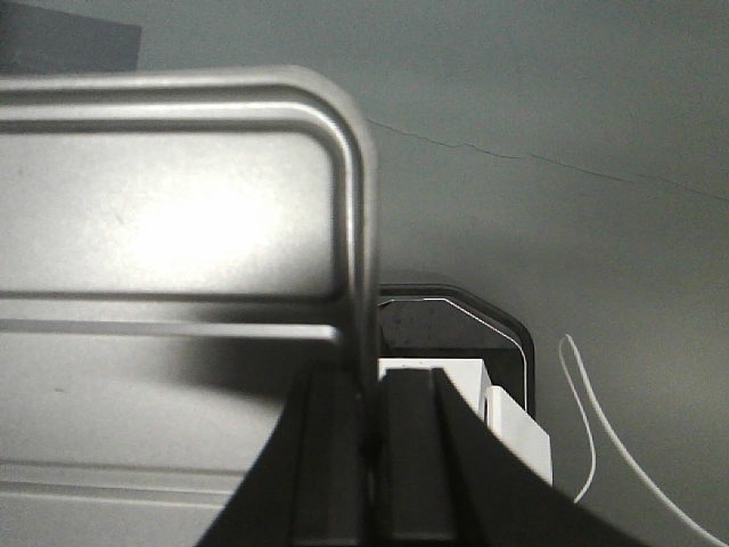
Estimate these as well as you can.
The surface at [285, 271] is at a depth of 12 cm.
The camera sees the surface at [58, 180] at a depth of 12 cm.
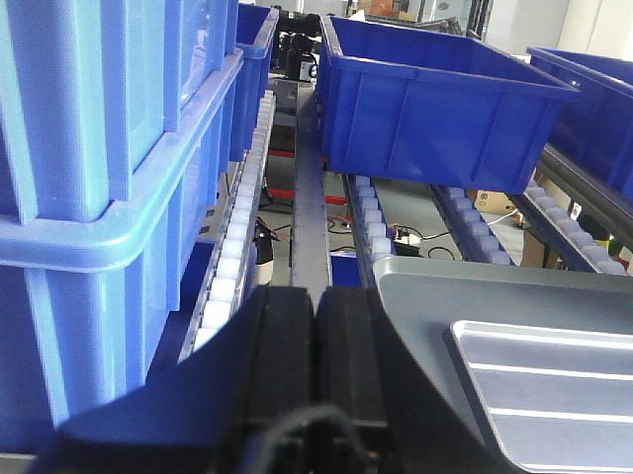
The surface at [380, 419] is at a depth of 7 cm.
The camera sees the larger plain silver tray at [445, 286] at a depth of 46 cm.
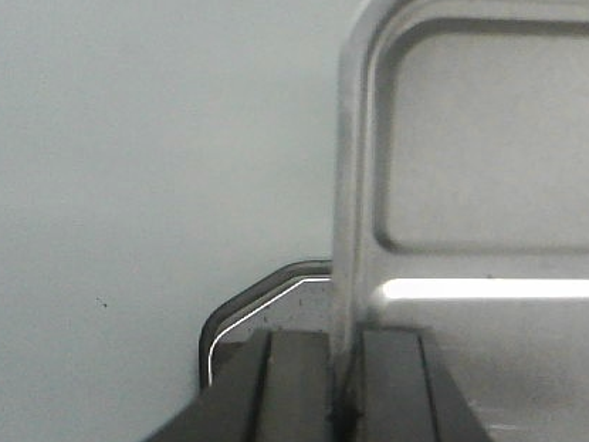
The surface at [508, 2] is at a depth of 12 cm.
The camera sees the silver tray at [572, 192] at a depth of 12 cm.
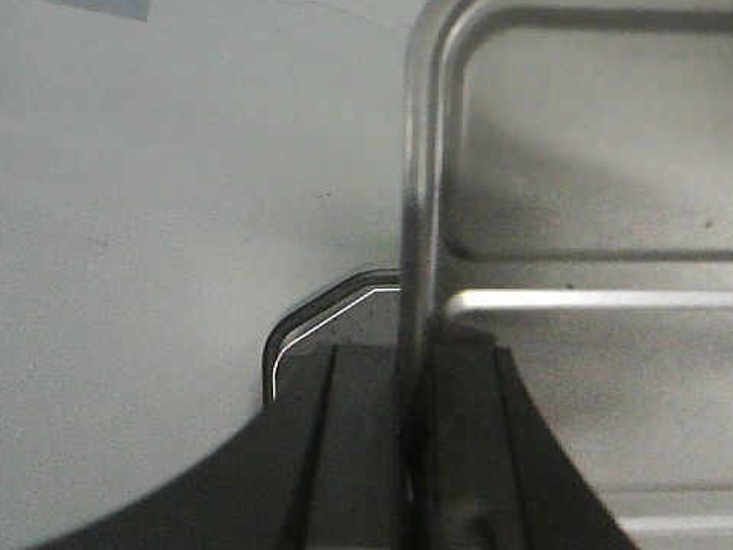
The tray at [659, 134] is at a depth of 13 cm.
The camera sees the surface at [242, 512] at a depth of 7 cm.
